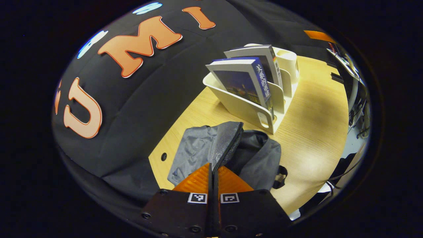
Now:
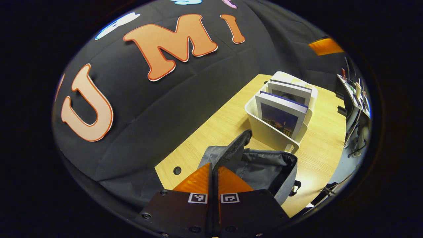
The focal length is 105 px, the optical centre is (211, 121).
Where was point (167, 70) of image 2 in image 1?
[136, 66]
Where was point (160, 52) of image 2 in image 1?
[127, 54]
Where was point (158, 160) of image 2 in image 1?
[150, 150]
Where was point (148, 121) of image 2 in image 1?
[130, 112]
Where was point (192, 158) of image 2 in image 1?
[175, 142]
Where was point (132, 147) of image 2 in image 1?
[122, 138]
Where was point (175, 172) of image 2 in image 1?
[162, 159]
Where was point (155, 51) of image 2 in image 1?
[123, 55]
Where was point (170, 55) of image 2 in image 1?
[136, 54]
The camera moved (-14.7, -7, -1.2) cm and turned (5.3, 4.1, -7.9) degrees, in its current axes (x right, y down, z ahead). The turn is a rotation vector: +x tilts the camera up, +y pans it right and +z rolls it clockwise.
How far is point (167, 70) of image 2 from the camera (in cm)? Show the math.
Same point in image 1: (136, 66)
Lens distortion: too large to triangulate
Depth by eye ≈ 34.0 cm
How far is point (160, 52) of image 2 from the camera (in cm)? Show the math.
Same point in image 1: (127, 54)
Lens distortion: too large to triangulate
Depth by eye ≈ 28.0 cm
